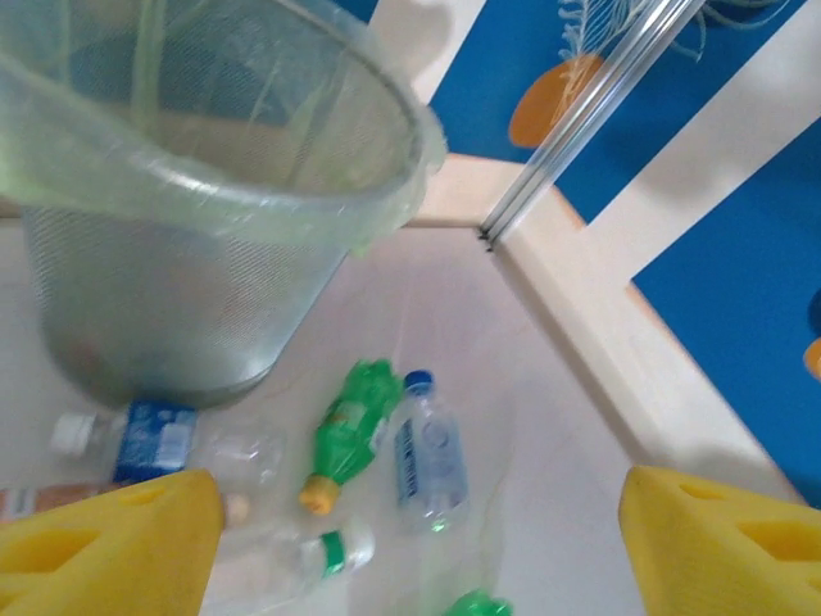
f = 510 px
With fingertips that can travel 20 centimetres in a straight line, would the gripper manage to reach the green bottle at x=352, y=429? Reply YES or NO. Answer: NO
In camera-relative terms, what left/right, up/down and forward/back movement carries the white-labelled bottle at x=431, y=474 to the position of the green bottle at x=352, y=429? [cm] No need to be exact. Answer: left by 7 centimetres, up by 5 centimetres and back by 2 centimetres
